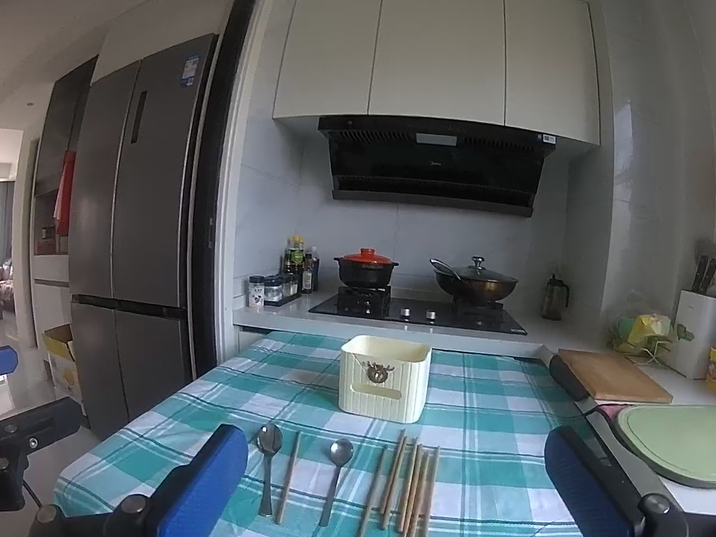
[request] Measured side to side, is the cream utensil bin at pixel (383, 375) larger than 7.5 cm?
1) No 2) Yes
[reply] 2) Yes
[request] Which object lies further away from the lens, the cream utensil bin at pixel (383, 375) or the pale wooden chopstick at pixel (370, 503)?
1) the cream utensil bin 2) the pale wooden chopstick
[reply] 1) the cream utensil bin
